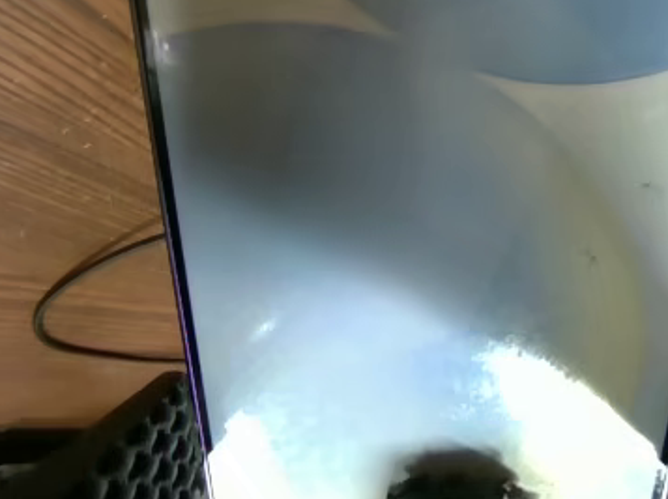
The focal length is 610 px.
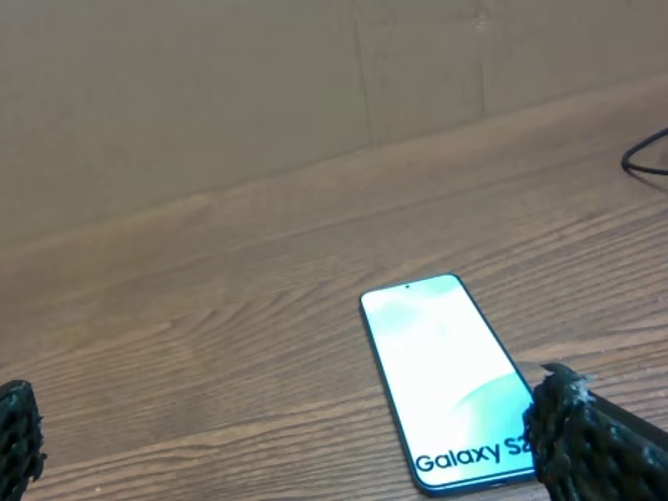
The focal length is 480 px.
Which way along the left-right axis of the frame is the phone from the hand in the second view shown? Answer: right
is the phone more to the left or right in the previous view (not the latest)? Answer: right
